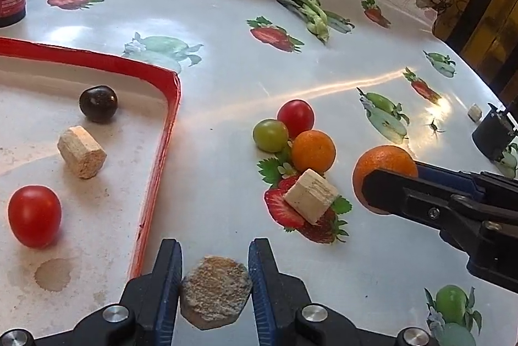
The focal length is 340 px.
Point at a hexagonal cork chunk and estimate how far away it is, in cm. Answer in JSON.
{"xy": [215, 292], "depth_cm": 11.1}
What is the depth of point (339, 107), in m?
0.345
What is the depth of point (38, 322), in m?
0.145
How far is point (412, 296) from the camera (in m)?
0.211
